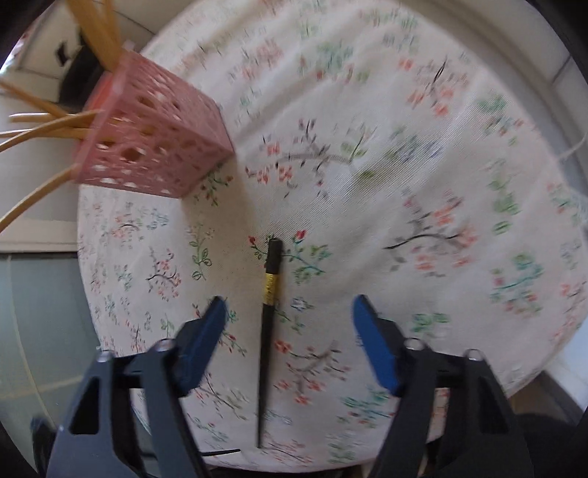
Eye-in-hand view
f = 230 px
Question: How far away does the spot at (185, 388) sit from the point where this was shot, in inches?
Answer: 2.4 inches

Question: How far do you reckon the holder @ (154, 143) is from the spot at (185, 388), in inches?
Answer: 5.0 inches

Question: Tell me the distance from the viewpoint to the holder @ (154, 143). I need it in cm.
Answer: 10.7 centimetres

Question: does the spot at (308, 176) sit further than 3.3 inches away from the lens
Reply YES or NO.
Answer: YES

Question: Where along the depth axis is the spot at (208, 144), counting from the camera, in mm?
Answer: 134 millimetres

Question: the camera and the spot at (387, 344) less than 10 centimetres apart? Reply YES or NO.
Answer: YES

